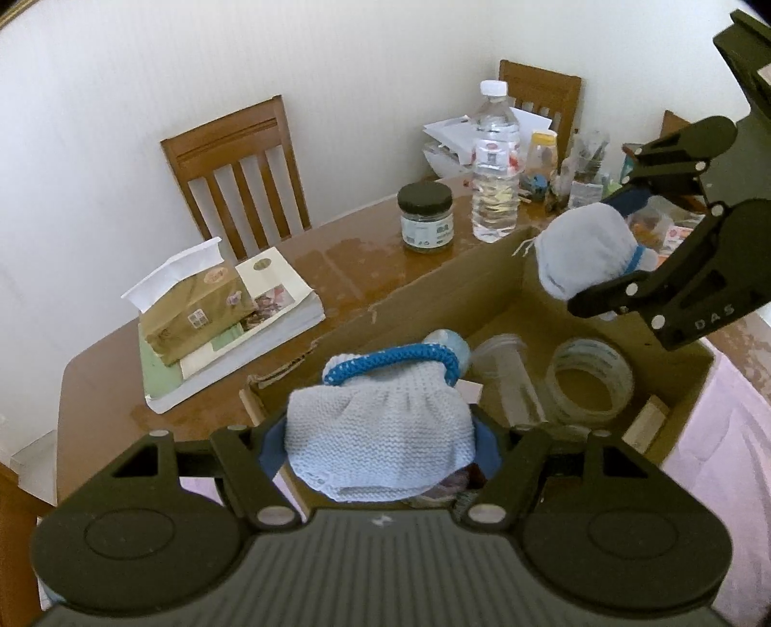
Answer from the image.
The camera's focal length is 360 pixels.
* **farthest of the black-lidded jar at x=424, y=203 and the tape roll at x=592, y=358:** the black-lidded jar
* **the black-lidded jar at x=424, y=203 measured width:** 7 centimeters
